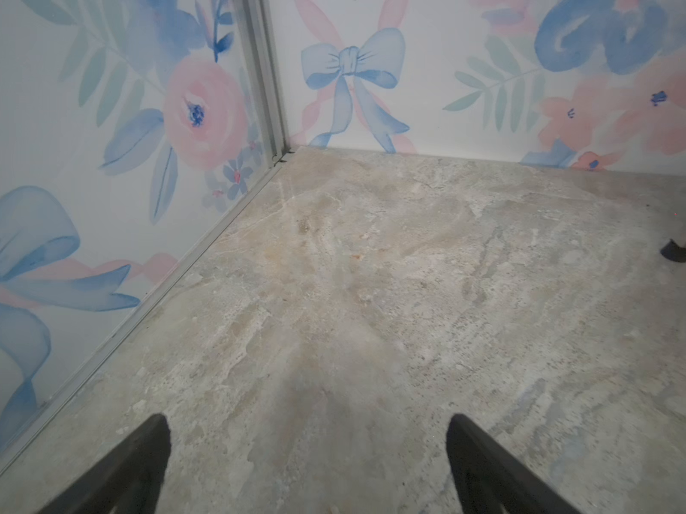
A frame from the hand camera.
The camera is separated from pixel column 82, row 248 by 23.6 cm.
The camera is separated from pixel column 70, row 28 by 20.4 cm.
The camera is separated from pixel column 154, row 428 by 7.5 cm.
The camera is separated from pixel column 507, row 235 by 28.9 cm.
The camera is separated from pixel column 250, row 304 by 24.0 cm.
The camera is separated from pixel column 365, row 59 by 38.9 cm.
